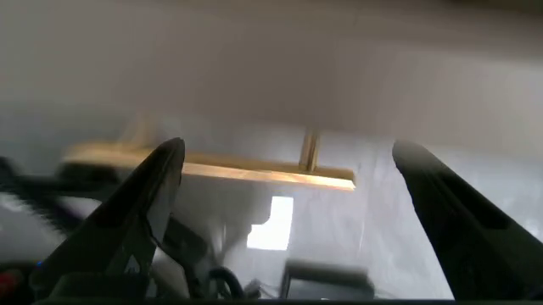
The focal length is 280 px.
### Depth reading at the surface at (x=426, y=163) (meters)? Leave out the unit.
0.104

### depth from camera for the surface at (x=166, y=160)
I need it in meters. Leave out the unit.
0.105

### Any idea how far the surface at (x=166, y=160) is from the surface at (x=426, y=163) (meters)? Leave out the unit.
0.098

